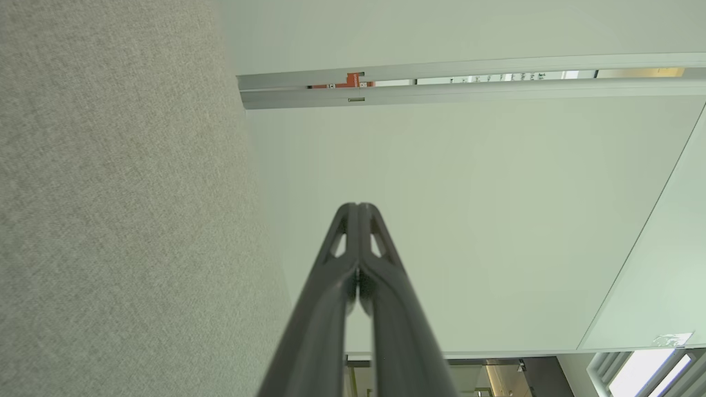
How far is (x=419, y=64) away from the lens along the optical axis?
66.8 centimetres

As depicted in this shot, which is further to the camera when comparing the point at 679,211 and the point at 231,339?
the point at 679,211

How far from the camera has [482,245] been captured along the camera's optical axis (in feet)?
2.985

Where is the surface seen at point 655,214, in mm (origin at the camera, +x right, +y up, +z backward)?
(740, -40, -814)

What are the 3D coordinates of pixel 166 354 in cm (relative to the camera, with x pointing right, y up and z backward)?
(-12.3, -10.3, -21.8)

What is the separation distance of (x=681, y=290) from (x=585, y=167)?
0.566 m

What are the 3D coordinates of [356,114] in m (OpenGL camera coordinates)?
(0.007, 0.182, -0.729)

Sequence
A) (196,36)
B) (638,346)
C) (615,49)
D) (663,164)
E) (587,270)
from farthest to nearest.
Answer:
(638,346)
(587,270)
(663,164)
(615,49)
(196,36)

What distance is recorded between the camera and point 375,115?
727 millimetres

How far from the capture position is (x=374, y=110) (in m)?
0.722

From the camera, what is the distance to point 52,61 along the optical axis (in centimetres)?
14.2

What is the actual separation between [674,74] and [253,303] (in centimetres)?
86.0

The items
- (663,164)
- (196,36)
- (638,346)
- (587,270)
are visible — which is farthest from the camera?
(638,346)

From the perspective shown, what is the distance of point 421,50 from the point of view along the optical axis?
0.654 metres

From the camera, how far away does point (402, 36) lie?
64.1cm

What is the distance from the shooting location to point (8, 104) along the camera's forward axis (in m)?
0.124

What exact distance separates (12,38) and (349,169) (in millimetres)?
690

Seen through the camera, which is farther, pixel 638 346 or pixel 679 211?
pixel 638 346

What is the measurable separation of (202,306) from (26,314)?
0.136 m

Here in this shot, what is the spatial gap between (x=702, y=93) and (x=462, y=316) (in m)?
0.804

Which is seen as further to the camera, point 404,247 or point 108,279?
point 404,247

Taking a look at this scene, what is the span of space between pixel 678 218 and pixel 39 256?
1.154m

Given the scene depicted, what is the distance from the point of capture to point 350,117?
0.731 m
